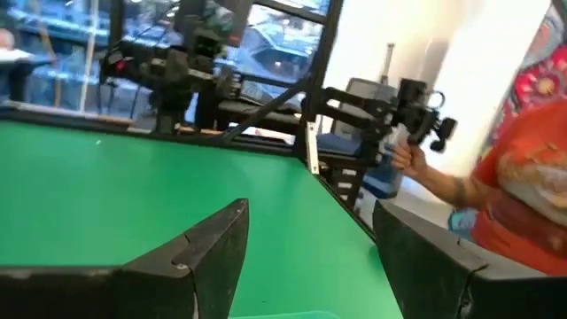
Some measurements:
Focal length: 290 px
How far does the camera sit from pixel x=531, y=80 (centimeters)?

about 155.3 centimeters

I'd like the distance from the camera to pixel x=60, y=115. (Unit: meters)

about 0.693 meters

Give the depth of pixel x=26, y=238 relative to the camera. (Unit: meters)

about 0.316 meters

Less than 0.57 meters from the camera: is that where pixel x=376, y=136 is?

no

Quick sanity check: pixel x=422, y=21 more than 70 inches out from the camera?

yes

